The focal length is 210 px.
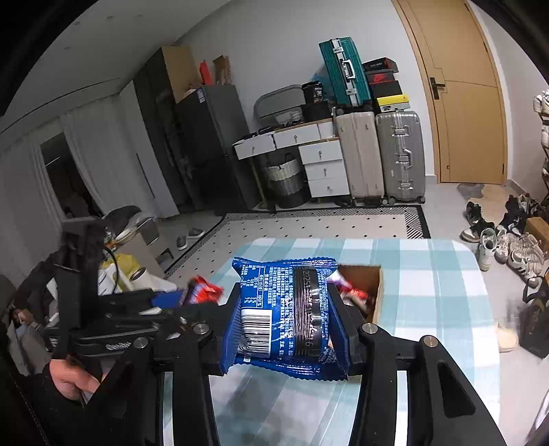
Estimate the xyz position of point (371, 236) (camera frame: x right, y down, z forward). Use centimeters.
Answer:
(56.6, -1.2, 129.1)

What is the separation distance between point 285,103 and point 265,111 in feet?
0.817

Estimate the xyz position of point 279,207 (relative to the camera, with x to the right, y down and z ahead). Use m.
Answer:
(-0.049, -0.306, 2.111)

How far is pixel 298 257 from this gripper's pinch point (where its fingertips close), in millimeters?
437

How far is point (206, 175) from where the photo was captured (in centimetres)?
220.5

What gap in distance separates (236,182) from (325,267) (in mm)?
2075

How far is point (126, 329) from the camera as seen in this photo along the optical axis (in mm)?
106

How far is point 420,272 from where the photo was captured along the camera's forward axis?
38.5 cm

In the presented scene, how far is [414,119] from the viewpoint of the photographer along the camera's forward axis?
3.645ft

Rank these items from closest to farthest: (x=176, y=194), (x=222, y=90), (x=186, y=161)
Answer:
(x=222, y=90) < (x=186, y=161) < (x=176, y=194)

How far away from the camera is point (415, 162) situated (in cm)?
128.5

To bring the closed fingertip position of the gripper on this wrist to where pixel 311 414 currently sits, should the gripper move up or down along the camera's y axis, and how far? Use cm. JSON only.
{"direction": "down", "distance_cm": 21.7}

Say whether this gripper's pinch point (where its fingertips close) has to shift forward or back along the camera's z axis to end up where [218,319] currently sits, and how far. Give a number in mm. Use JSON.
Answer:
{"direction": "back", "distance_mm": 44}

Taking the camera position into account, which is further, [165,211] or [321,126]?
[165,211]

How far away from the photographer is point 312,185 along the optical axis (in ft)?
5.924

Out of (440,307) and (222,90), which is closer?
(440,307)

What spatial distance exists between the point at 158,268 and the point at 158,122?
2.069m

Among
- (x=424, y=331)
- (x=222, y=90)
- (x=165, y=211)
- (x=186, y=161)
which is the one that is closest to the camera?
(x=424, y=331)

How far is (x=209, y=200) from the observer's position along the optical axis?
96.31 inches

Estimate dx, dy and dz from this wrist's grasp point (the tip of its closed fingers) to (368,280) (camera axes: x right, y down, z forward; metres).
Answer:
(0.137, 0.033, 0.194)

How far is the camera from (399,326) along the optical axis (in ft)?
0.993

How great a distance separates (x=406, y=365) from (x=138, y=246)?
57.81 inches

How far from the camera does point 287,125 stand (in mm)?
1668

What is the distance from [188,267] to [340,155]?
5.004 feet

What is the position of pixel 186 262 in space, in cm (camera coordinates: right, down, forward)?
(-84.9, 20.9, 168.4)

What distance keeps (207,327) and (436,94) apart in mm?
2267

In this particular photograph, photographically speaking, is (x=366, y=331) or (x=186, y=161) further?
(x=186, y=161)
